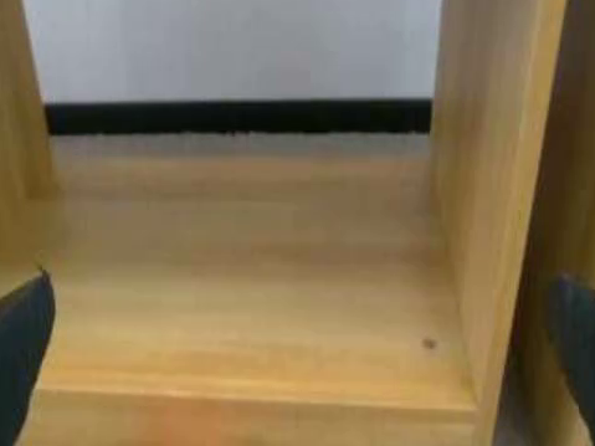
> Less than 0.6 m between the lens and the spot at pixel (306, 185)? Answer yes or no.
No.
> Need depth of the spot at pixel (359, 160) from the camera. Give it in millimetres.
876 mm.
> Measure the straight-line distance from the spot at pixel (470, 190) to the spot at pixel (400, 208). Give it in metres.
0.20 m.
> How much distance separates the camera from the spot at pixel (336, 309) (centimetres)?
65 cm.
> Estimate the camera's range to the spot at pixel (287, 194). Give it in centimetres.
82 cm.
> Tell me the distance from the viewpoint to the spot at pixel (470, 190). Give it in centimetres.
60 cm.
